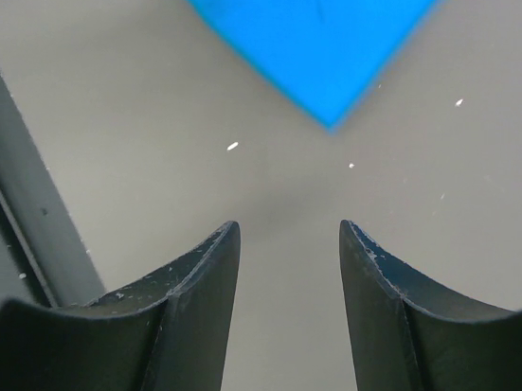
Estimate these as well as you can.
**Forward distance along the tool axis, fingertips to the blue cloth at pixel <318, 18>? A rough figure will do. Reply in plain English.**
The along-axis distance from the fingertips to the blue cloth at pixel <318, 18> works out to 7in.

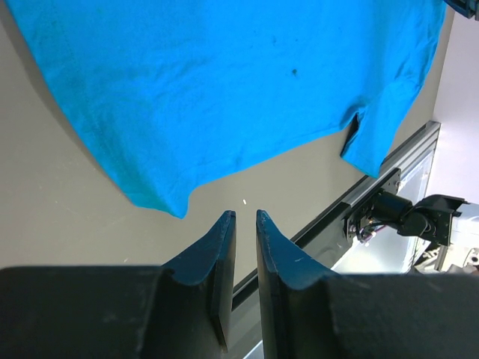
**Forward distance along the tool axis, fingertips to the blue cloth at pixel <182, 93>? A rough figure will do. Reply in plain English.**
The along-axis distance from the fingertips to the blue cloth at pixel <182, 93> works out to 5in.

